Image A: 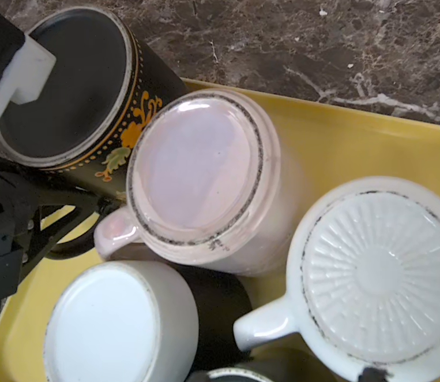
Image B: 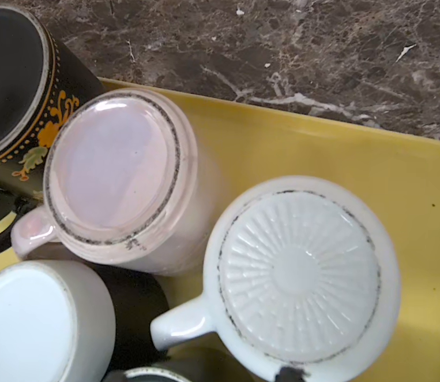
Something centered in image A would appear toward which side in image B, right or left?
left
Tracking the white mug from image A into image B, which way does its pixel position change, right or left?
left
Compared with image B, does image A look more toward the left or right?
left
